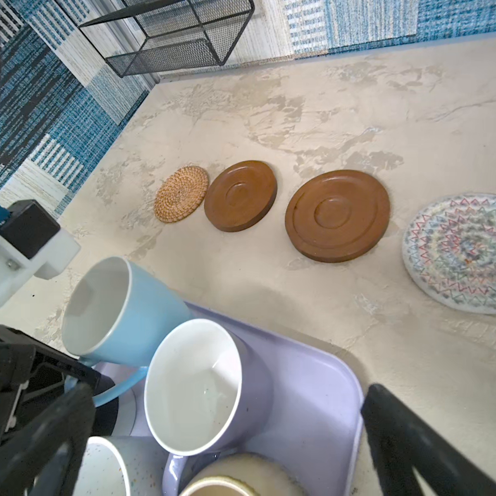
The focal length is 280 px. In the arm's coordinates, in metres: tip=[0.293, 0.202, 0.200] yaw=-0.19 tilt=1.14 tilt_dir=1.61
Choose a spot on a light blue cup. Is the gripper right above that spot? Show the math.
Light blue cup: pixel (123, 312)
Going straight down, the gripper lands at: (324, 432)
Error right in the image ≈ -0.116 m
Error up in the image ≈ 0.073 m
Image right, in the arm's axes = (cos(yaw), sin(yaw)) = (cos(-0.19), sin(-0.19)) = (0.982, -0.189)
Image up, in the arm's axes = (-sin(yaw), cos(yaw)) = (0.189, 0.982)
Move = error right * image right + error up * image up = -0.116 * (0.982, -0.189) + 0.073 * (0.189, 0.982) = (-0.100, 0.094) m
New position = tip + move = (0.293, 0.202) + (-0.100, 0.094) = (0.193, 0.296) m
Distance to move = sqrt((-0.100)^2 + 0.094^2) = 0.137 m
Lined up (within 0.02 m)? 0.137 >= 0.02, so no
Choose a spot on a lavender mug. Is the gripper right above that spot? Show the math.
Lavender mug: pixel (209, 389)
Going straight down, the gripper lands at: (324, 432)
Error right in the image ≈ -0.109 m
Error up in the image ≈ 0.039 m
Image right, in the arm's axes = (cos(yaw), sin(yaw)) = (cos(-0.19), sin(-0.19)) = (0.982, -0.189)
Image up, in the arm's axes = (-sin(yaw), cos(yaw)) = (0.189, 0.982)
Move = error right * image right + error up * image up = -0.109 * (0.982, -0.189) + 0.039 * (0.189, 0.982) = (-0.100, 0.059) m
New position = tip + move = (0.293, 0.202) + (-0.100, 0.059) = (0.193, 0.261) m
Distance to move = sqrt((-0.100)^2 + 0.059^2) = 0.116 m
Lined up (within 0.02 m)? 0.116 >= 0.02, so no
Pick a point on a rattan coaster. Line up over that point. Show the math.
Rattan coaster: pixel (181, 191)
Going straight down, the gripper lands at: (324, 432)
Error right in the image ≈ -0.165 m
Error up in the image ≈ 0.322 m
Image right, in the arm's axes = (cos(yaw), sin(yaw)) = (cos(-0.19), sin(-0.19)) = (0.982, -0.189)
Image up, in the arm's axes = (-sin(yaw), cos(yaw)) = (0.189, 0.982)
Move = error right * image right + error up * image up = -0.165 * (0.982, -0.189) + 0.322 * (0.189, 0.982) = (-0.101, 0.347) m
New position = tip + move = (0.293, 0.202) + (-0.101, 0.347) = (0.192, 0.549) m
Distance to move = sqrt((-0.101)^2 + 0.347^2) = 0.361 m
Lined up before the move (within 0.02 m)? 0.361 >= 0.02, so no
